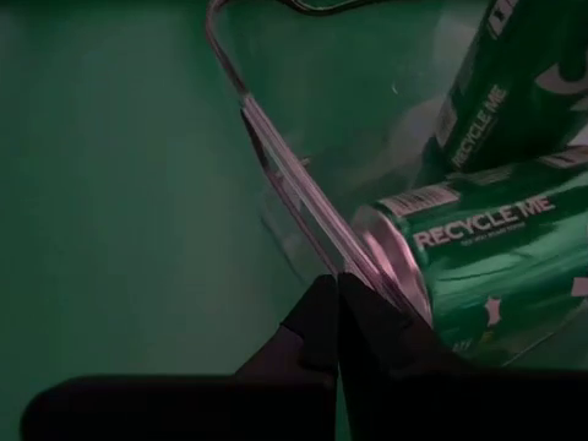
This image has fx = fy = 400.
[request] which one closer to camera, the spot at pixel (248, 224) or the spot at pixel (397, 331)? Use a full sentence.
[reply] In the depth comparison of the spot at pixel (248, 224) and the spot at pixel (397, 331), the closer one is the spot at pixel (397, 331).
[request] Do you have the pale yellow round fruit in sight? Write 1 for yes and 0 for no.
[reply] 0
[request] The fallen green can near (529, 265) — depth? Use a full sentence.
[reply] Looking through the camera, the fallen green can near (529, 265) is about 12.2 cm away.
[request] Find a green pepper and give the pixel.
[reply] I don't see the green pepper anywhere in the frame.
